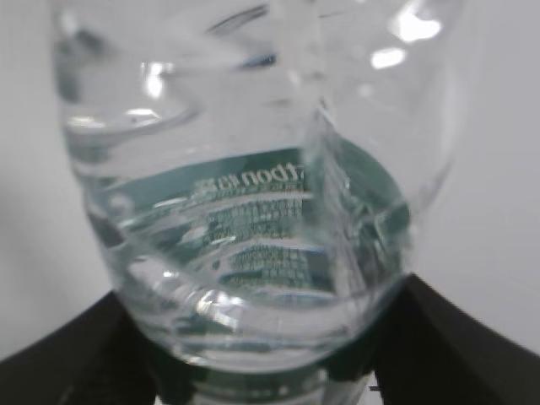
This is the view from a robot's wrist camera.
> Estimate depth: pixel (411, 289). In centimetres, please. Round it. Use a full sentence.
From the viewpoint of this photo, pixel (411, 289) is 9 cm away.
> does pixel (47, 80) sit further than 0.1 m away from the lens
yes
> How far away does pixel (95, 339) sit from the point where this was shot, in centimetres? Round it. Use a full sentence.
Along the camera's viewing axis, pixel (95, 339) is 7 cm out.
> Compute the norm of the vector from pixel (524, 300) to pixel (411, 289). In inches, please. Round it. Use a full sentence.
The distance separating pixel (524, 300) and pixel (411, 289) is roughly 11 in.
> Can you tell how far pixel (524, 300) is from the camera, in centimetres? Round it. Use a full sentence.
The camera sees pixel (524, 300) at a depth of 31 cm.
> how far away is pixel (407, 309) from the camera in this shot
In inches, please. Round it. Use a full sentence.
Pixel (407, 309) appears at a camera distance of 3 in.
